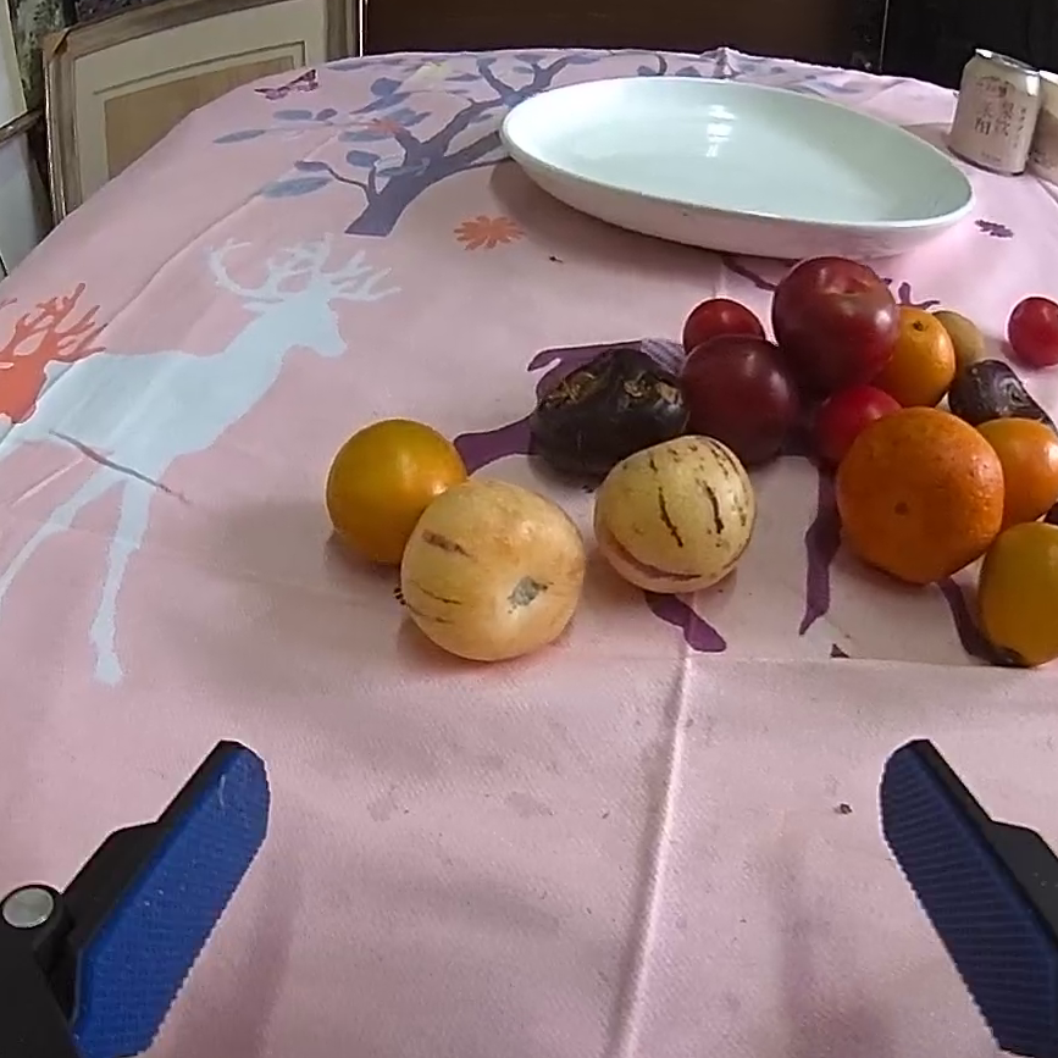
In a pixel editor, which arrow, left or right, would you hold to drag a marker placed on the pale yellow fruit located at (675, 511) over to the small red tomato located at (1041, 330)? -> Right.
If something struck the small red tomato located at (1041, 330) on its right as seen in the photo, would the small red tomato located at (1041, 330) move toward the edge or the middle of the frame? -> The middle.
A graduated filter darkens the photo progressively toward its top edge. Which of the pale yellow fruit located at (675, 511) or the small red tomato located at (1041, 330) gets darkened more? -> The small red tomato.
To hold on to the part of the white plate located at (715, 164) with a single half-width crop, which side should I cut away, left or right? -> Left.
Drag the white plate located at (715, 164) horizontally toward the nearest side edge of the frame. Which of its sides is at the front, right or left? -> Right.
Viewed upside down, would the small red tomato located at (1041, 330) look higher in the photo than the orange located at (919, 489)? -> No.
